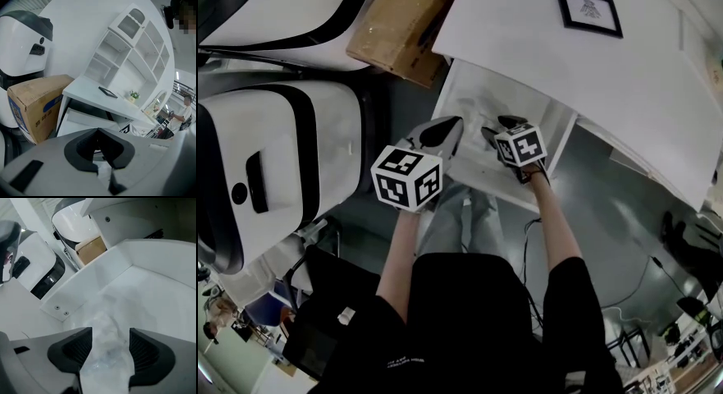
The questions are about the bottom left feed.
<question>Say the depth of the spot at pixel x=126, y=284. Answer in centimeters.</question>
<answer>17.9 centimeters.</answer>
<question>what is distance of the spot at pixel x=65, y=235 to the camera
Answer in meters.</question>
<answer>0.496 meters.</answer>
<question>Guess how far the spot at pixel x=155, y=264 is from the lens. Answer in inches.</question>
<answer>5.1 inches.</answer>
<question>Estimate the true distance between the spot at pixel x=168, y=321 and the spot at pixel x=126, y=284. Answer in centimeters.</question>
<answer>12.3 centimeters.</answer>
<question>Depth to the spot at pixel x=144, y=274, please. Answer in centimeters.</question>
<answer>16.0 centimeters.</answer>
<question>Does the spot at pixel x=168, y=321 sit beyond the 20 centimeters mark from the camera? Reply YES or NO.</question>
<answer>NO.</answer>
